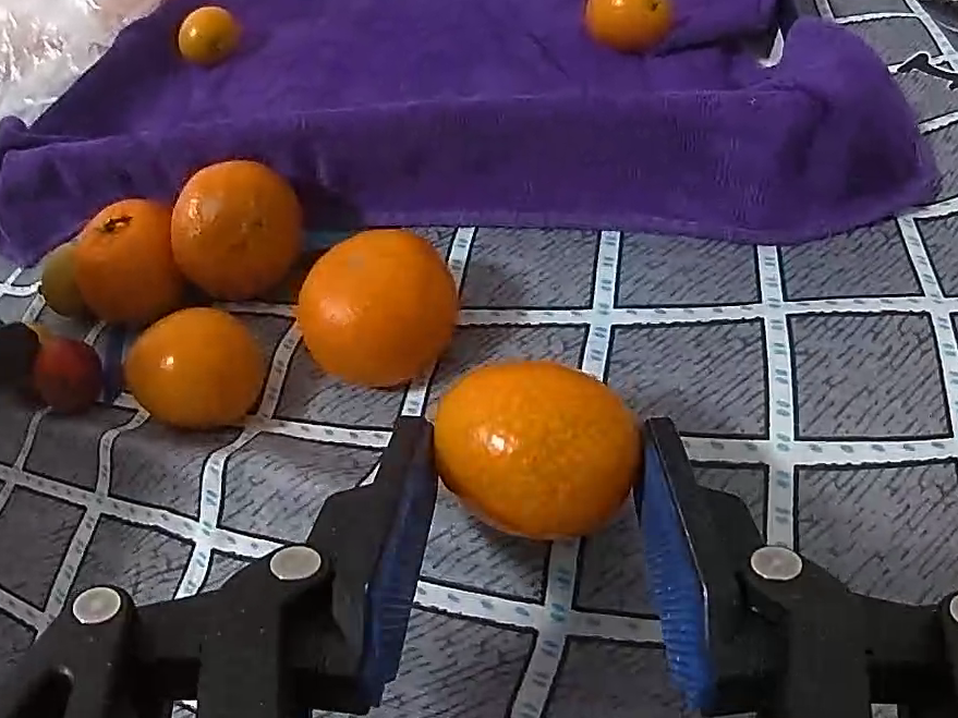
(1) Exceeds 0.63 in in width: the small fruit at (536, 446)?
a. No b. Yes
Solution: b
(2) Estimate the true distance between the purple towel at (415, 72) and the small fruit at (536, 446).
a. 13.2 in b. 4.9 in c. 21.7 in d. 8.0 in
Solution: d
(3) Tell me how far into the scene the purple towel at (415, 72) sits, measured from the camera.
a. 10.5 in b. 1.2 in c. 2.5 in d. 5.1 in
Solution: a
